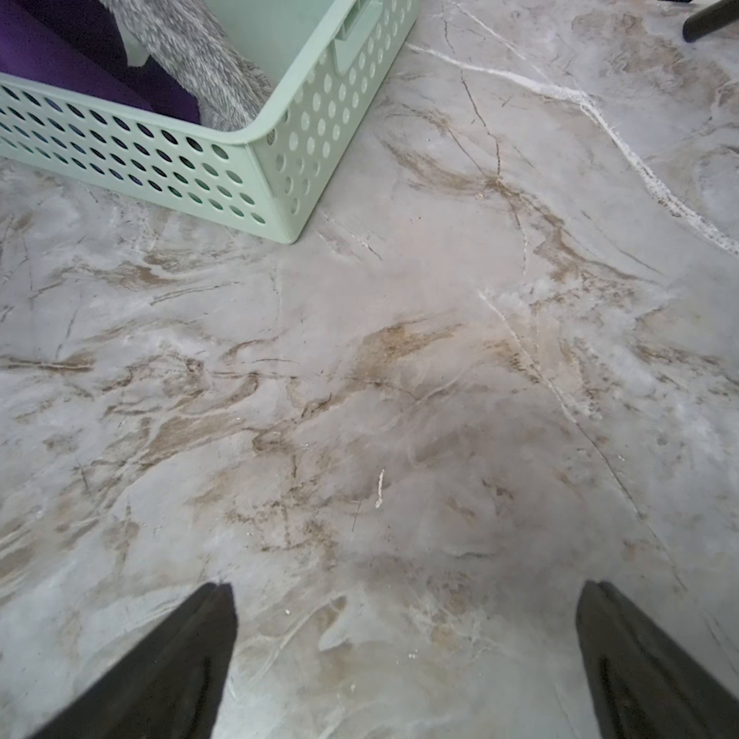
Suppose you stand behind the camera facing the same way. Which shoulder, left or right, is the purple cloth at x=58, y=52 farther from? Return JSON.

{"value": "right"}

Mirror this picture across its vertical midline: is the purple cloth at x=58, y=52 now left or right of centre? Return JSON.

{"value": "right"}

